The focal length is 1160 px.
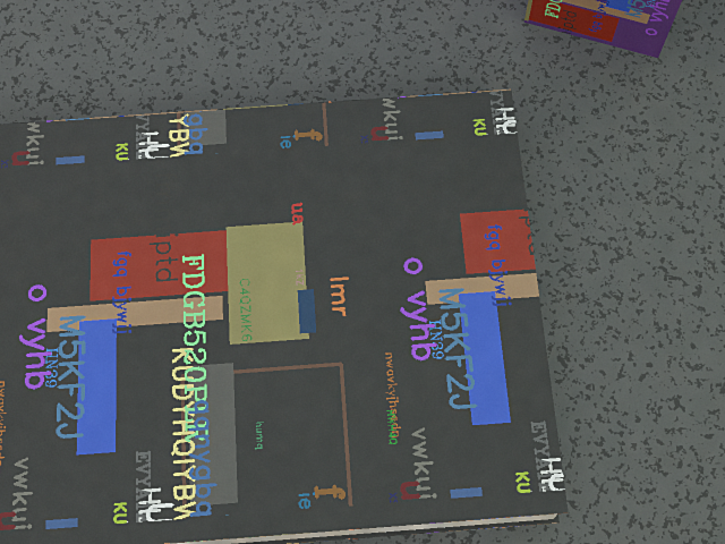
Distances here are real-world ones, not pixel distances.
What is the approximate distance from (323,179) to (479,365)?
94mm

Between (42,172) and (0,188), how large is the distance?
0.017 m

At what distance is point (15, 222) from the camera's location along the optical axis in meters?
0.440

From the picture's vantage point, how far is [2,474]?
0.405 m

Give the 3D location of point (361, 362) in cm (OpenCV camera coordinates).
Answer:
(0.0, 3.3, 41.8)

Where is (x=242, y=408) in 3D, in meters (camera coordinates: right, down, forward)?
(-0.043, 0.049, 0.412)

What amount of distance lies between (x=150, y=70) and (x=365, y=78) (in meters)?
0.091

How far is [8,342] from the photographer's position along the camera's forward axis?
422 mm

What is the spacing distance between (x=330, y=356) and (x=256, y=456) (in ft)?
0.146

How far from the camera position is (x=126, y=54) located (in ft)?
1.614

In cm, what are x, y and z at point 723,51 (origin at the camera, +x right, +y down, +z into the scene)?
(15.3, -9.3, 48.8)

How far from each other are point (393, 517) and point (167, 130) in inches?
6.84

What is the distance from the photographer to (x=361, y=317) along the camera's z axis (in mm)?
424

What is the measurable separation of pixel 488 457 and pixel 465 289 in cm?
6.3

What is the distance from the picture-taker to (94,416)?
41.2 centimetres

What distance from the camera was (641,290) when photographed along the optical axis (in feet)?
1.475

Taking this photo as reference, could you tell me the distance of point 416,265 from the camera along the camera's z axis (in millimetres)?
431

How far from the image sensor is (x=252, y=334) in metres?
0.422
